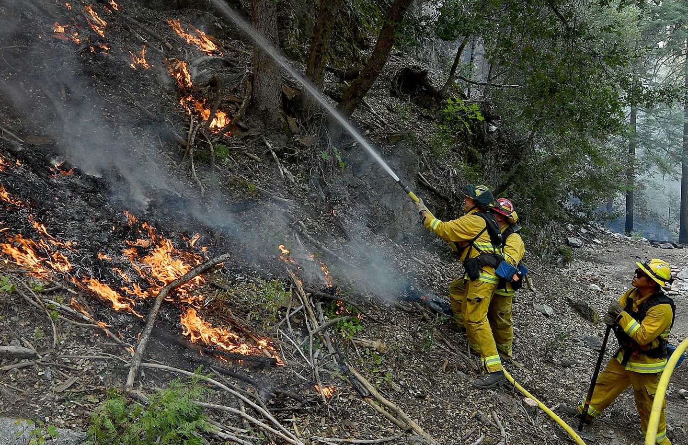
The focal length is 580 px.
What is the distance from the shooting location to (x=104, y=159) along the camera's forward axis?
6934 mm

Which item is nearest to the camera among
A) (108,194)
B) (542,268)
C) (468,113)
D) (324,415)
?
(324,415)

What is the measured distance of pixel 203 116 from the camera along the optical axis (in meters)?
8.55

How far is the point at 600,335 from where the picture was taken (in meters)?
11.2

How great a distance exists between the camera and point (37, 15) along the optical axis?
841cm

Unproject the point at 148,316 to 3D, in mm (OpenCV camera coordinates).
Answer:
(-1874, 891, 5372)

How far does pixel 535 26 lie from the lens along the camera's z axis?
9.69 meters

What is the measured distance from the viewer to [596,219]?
1571cm

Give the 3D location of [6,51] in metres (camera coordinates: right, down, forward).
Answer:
(-4.62, -2.34, 7.44)

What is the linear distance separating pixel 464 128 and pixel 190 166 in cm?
577

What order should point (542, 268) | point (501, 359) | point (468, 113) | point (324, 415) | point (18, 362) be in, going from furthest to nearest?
point (542, 268) → point (468, 113) → point (501, 359) → point (324, 415) → point (18, 362)

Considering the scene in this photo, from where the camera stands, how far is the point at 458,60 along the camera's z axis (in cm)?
1268

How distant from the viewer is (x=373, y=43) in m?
14.9

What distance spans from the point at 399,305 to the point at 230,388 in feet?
11.3

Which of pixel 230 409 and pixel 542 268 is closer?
pixel 230 409

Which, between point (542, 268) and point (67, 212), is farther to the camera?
point (542, 268)

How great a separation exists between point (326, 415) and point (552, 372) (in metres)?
4.42

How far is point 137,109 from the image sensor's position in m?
7.97

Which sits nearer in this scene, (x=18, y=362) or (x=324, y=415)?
(x=18, y=362)

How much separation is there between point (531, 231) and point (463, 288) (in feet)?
22.6

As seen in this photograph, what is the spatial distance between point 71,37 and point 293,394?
6.40 m

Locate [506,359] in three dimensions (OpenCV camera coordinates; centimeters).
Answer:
(211, 183, 820)

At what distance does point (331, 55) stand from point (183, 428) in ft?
31.9
